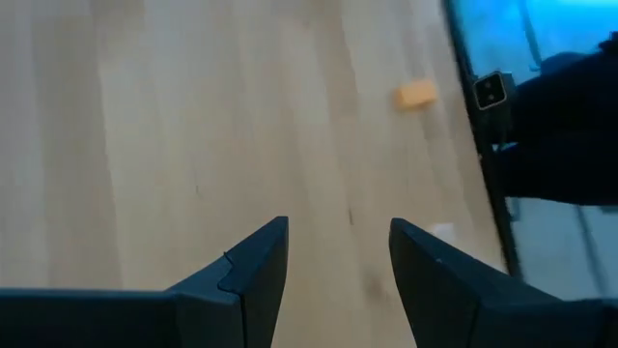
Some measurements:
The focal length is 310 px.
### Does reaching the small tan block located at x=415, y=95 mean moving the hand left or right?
right

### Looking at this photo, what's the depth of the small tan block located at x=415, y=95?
42.6 cm

